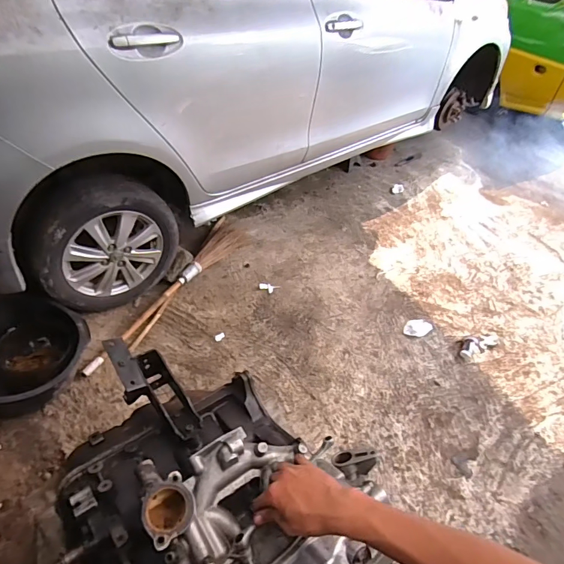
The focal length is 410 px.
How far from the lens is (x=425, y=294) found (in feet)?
6.566

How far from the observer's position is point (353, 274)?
2.055 metres

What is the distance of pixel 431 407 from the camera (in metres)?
1.605

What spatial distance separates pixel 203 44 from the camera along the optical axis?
1404 millimetres

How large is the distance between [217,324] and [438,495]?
1.060 m

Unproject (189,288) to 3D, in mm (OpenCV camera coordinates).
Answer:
(-424, 32, 1873)

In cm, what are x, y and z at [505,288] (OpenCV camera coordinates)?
(116.7, 3.3, 212.3)

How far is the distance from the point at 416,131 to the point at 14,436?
2.409m

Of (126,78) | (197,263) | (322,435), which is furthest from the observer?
(197,263)

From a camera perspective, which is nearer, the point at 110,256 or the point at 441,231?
the point at 110,256

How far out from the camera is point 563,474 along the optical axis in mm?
1442

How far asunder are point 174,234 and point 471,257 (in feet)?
5.228

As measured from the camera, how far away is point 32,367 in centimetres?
144.2

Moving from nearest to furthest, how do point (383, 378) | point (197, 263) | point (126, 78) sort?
point (126, 78) → point (383, 378) → point (197, 263)

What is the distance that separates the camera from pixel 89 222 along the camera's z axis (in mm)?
1441

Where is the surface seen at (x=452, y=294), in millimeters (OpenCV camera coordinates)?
(850, 64, 2031)

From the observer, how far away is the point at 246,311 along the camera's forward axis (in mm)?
1843

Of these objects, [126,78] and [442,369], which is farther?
[442,369]

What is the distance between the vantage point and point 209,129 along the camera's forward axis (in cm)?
160.9

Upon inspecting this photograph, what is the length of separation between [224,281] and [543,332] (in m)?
1.537

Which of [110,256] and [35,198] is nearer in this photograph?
[35,198]

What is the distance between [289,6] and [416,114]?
1.059m

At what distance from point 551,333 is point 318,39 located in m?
1.686
